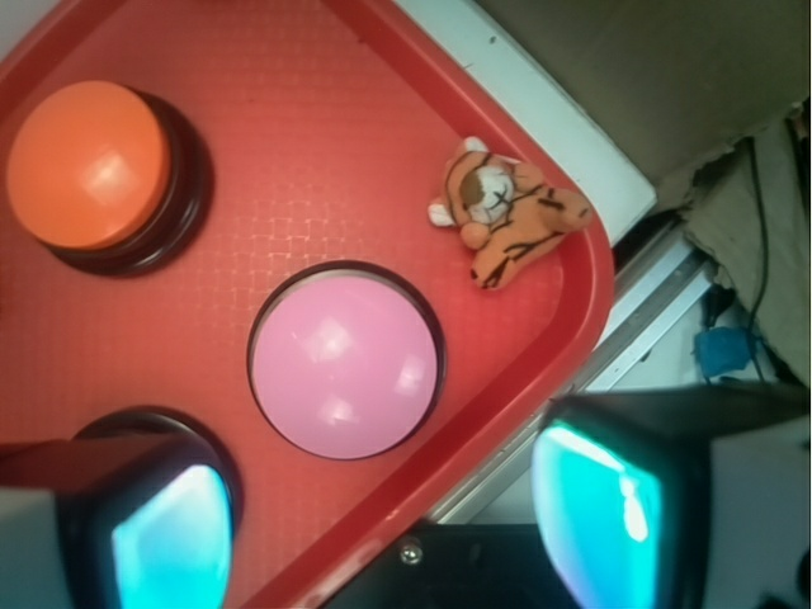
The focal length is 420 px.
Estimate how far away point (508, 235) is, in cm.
17.5
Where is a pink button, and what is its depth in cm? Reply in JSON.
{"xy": [344, 360], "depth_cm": 16.0}
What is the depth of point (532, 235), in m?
0.17
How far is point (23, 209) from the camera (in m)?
0.16
